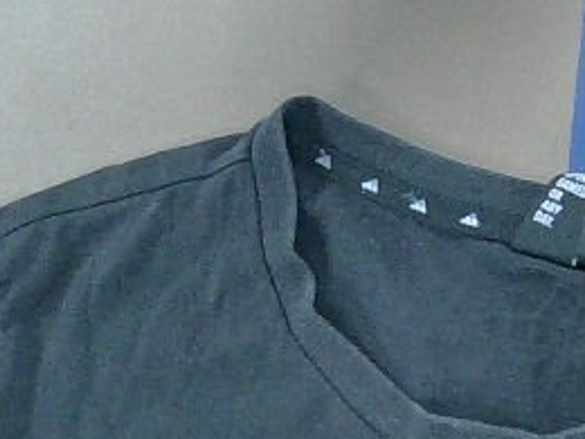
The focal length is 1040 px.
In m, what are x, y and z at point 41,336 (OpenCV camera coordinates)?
(-0.096, 0.046, 0.412)

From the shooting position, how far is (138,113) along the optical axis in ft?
1.381

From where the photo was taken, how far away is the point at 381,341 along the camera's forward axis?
35.0 centimetres

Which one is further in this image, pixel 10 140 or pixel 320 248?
pixel 10 140

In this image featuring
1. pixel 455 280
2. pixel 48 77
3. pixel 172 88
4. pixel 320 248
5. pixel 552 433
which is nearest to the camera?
pixel 552 433

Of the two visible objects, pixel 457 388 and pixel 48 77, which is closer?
pixel 457 388

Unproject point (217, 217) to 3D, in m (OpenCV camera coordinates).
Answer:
(-0.027, -0.001, 0.388)

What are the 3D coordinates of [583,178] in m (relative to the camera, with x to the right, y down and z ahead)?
(0.092, -0.013, 0.325)

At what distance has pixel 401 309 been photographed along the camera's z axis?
0.349 metres

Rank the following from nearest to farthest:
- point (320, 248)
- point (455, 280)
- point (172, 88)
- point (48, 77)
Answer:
point (455, 280) < point (320, 248) < point (172, 88) < point (48, 77)

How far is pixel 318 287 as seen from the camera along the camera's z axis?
36.7 cm

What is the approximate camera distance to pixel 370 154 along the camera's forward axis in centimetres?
36.7

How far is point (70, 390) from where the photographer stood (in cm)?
40.1

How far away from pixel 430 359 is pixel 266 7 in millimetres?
151

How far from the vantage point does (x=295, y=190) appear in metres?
0.376

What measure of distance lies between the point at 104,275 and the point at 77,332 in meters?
0.024

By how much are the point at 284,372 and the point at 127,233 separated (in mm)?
87

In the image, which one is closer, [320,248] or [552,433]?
[552,433]

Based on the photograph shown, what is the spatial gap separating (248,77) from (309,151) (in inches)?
1.70

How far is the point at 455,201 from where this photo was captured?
0.348 metres

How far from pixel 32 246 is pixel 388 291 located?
0.148 m

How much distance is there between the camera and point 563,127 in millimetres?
342

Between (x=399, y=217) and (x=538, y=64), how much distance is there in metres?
0.070
